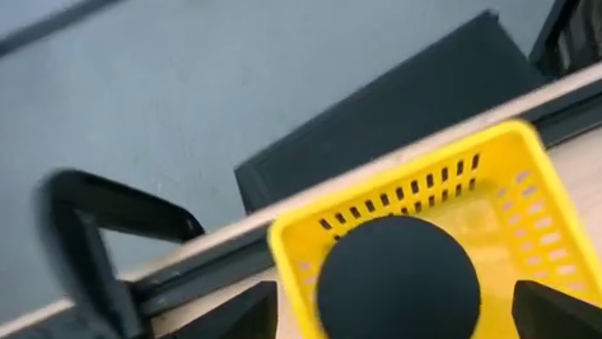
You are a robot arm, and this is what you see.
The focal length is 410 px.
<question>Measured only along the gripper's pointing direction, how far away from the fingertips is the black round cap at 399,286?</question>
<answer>0.009 m from the fingertips.</answer>
